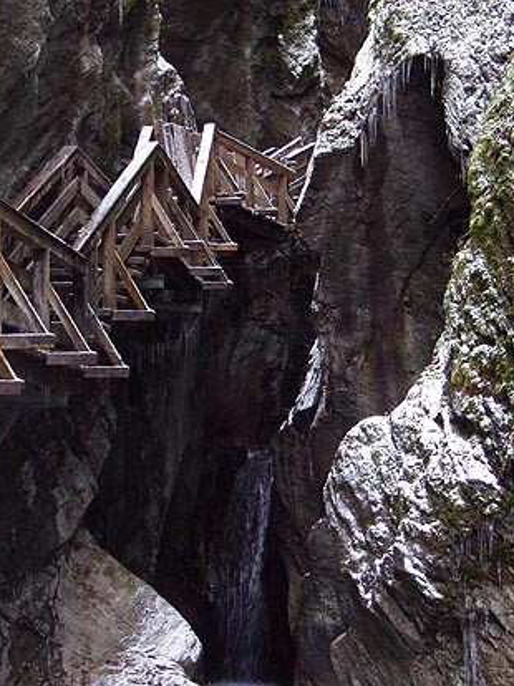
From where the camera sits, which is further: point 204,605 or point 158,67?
point 204,605

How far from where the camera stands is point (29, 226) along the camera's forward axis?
25.7 feet

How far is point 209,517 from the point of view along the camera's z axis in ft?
63.9

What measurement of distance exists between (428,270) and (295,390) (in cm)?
731

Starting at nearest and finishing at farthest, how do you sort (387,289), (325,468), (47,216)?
1. (47,216)
2. (387,289)
3. (325,468)

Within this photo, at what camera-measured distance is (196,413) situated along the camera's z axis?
17.8 meters

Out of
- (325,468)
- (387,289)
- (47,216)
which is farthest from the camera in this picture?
(325,468)

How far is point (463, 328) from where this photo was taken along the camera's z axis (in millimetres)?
8979

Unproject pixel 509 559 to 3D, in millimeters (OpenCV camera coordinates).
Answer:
(1725, 1477, 8038)

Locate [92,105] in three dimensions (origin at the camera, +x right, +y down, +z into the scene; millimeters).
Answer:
(-1718, -2476, 12325)

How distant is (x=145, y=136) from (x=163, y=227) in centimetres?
155

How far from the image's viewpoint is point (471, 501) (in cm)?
830

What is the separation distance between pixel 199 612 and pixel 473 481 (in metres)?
11.1

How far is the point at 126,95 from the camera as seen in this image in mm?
14037

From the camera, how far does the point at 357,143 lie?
1293cm

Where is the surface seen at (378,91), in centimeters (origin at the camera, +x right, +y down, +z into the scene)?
(129, -266, 1256)

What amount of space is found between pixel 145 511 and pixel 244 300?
527 cm

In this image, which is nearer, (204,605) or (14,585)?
(14,585)

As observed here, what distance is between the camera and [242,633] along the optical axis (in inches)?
747

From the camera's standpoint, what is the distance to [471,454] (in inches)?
332

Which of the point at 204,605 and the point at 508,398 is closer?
the point at 508,398

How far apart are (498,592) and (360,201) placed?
20.3 feet

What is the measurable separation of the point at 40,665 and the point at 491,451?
14.9 ft
